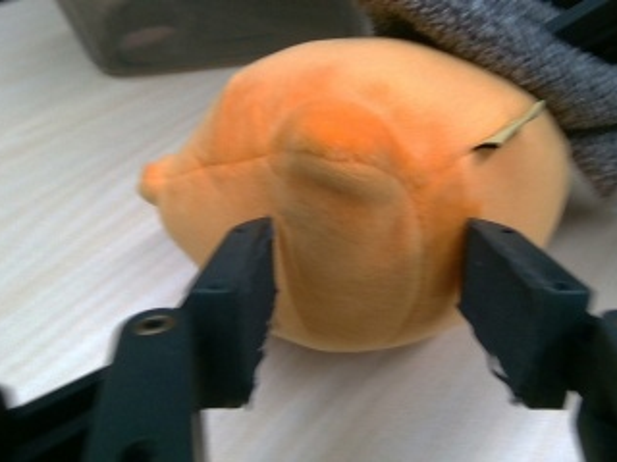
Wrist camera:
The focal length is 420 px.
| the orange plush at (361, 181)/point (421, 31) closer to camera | orange plush at (361, 181) |
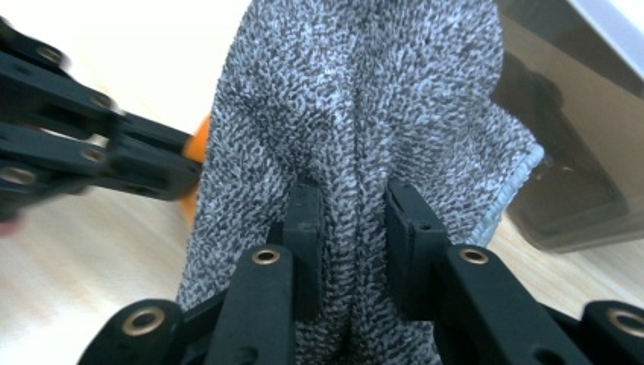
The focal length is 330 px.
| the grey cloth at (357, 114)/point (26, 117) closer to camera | grey cloth at (357, 114) |
